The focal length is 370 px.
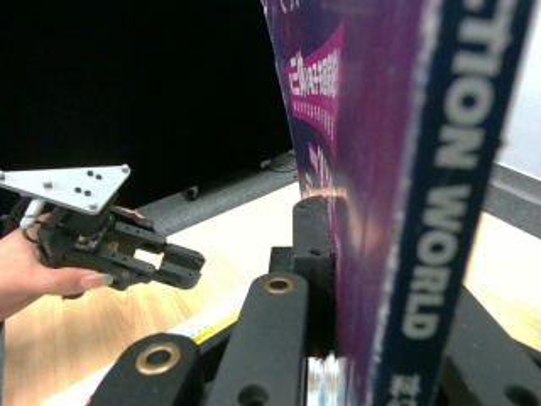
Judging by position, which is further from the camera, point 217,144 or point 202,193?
point 202,193

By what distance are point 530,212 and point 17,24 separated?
1837 mm

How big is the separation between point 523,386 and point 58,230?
0.34 m

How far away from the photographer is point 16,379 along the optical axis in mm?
395

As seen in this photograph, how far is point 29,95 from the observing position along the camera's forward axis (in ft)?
3.88

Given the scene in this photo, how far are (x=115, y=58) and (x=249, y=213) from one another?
3.095 feet

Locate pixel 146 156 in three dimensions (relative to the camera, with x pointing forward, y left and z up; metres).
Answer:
(1.460, 0.474, 0.179)

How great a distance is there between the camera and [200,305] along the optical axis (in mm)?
440

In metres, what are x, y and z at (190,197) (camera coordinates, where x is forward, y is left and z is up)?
(1.806, 0.381, 0.029)

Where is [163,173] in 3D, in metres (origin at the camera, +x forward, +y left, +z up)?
(1.531, 0.430, 0.120)

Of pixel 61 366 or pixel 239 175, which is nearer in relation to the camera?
pixel 61 366

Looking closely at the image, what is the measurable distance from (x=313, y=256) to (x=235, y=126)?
1.53 m

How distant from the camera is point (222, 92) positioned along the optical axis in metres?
1.46

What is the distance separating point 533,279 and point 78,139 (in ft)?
4.48

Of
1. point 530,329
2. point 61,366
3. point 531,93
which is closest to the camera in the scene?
point 530,329

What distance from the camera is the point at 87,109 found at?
4.194 ft

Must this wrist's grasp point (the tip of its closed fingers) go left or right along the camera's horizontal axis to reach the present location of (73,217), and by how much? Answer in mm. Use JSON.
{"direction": "left", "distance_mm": 181}

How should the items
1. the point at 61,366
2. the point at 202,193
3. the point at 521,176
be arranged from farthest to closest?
1. the point at 202,193
2. the point at 521,176
3. the point at 61,366

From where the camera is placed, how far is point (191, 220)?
1651 mm

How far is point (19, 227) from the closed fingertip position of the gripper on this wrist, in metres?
0.31

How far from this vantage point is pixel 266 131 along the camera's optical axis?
64.54 inches

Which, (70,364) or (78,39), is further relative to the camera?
(78,39)

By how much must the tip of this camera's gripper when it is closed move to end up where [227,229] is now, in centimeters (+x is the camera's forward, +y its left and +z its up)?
(44.5, 8.2, -3.3)

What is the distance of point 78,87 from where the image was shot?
123.5 cm

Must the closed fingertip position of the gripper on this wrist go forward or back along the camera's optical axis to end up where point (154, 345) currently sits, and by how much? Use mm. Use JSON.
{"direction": "back", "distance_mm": 50}

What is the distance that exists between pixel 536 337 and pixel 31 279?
0.46 m

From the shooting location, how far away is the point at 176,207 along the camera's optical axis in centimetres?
175.7
